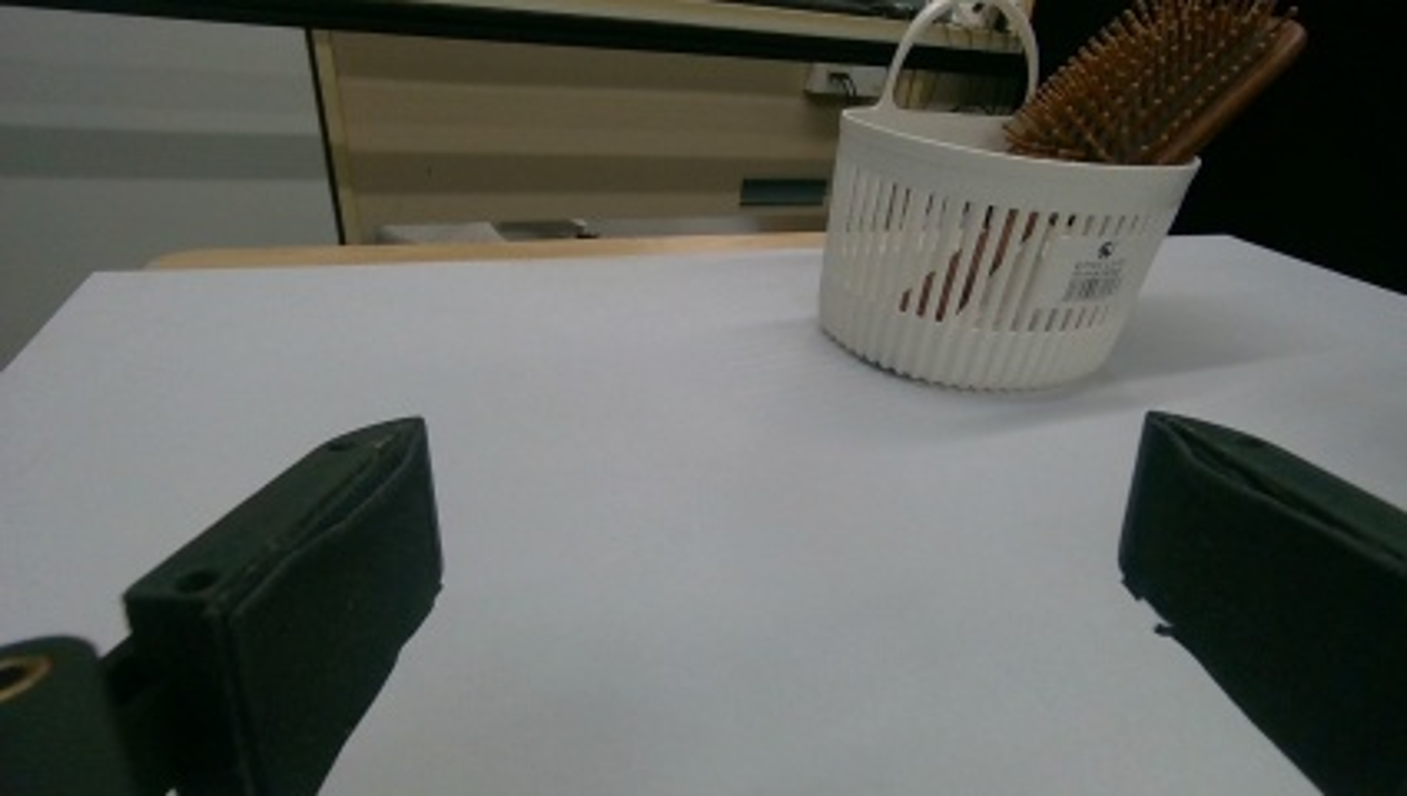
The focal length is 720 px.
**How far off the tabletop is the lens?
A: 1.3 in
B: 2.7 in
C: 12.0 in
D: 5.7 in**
D

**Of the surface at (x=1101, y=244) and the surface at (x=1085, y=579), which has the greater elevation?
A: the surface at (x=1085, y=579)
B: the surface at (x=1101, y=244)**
B

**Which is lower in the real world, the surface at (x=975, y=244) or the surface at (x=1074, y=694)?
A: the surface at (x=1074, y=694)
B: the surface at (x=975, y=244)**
A

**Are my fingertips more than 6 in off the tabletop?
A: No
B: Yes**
A

